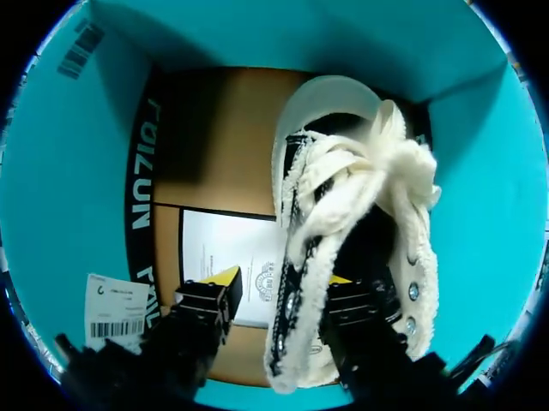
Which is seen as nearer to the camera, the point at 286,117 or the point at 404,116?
the point at 286,117

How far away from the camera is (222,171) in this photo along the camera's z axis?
144mm

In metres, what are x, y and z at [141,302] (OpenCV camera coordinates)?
(-0.126, 0.093, 0.116)

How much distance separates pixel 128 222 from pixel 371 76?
0.244 metres

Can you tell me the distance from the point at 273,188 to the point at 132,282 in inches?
5.83

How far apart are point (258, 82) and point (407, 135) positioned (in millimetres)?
154

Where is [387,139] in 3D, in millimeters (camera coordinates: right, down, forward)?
(50, -29, 65)

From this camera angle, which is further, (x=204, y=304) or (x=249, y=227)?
(x=249, y=227)

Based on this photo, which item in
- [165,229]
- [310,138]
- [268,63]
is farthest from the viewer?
[165,229]

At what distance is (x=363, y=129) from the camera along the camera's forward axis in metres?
0.086

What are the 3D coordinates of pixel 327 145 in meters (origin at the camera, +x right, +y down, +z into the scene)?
(0.023, -0.026, 0.075)

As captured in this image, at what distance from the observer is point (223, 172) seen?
0.472ft

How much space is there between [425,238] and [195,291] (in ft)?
0.372

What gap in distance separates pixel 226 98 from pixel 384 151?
0.139 meters

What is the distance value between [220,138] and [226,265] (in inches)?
4.38

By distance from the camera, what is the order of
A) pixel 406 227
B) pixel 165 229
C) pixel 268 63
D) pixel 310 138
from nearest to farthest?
pixel 406 227, pixel 310 138, pixel 268 63, pixel 165 229

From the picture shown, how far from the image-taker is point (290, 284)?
66 mm

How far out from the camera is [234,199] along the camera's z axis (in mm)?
146

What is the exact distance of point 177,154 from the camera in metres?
0.142

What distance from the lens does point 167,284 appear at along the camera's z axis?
0.492ft

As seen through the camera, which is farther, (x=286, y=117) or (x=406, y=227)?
(x=286, y=117)

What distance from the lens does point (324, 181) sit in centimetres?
6.7

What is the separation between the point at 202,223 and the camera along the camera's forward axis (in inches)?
5.80
